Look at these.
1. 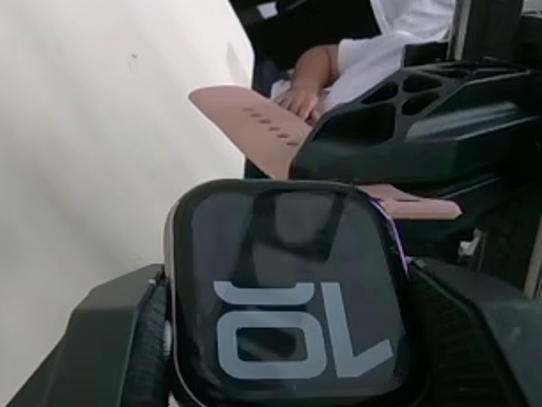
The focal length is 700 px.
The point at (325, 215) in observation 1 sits 10.8 centimeters from the camera.
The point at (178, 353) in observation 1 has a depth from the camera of 9.0 centimeters.
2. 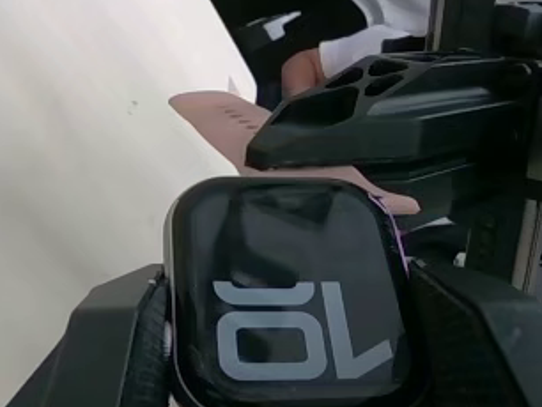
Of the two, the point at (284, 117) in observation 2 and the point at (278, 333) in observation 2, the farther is the point at (284, 117) in observation 2.
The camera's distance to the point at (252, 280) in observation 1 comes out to 9.8 centimeters.
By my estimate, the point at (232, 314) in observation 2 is 9.4 centimeters from the camera.
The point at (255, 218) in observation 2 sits 10.6 centimeters from the camera.
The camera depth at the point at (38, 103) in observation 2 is 28.2 centimeters.
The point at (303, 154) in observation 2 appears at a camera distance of 11.7 centimeters.
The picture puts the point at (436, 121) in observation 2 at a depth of 13.0 centimeters.
